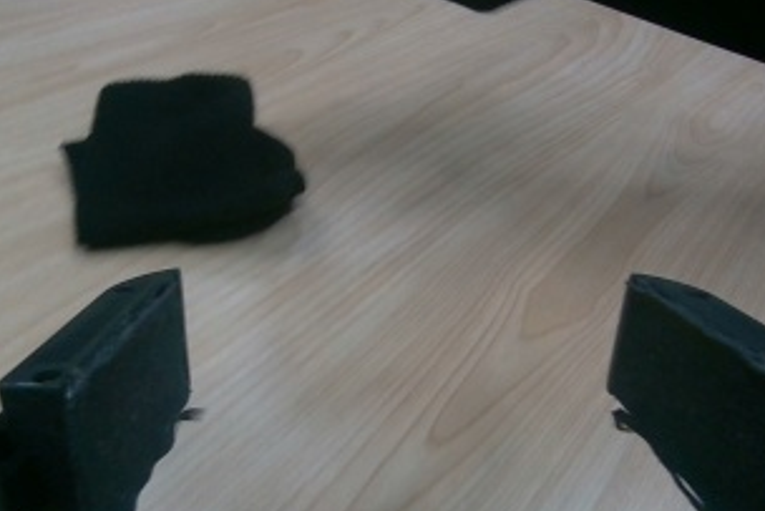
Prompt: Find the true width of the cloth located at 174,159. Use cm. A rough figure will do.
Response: ~9 cm

